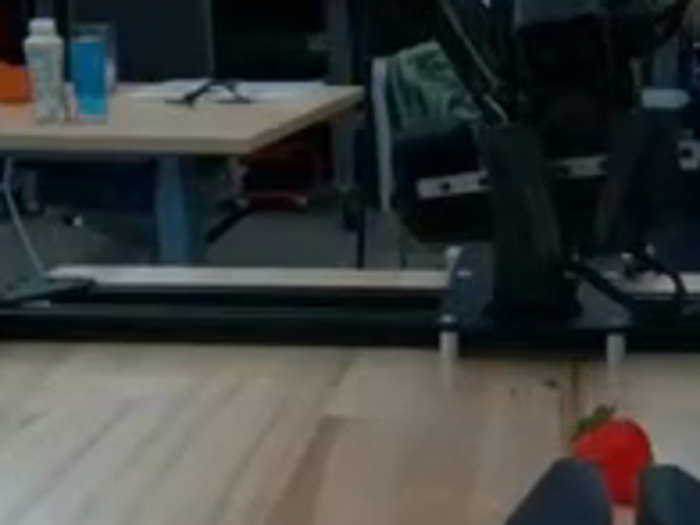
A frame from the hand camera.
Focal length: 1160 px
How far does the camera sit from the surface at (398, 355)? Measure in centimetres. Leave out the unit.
74.8
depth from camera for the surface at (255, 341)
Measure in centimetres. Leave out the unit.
79.2
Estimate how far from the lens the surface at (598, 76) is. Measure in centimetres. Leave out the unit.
56.1
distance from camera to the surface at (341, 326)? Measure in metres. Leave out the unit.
0.780
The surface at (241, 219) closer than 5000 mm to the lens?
Yes
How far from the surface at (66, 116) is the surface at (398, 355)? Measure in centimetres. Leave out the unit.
164.5
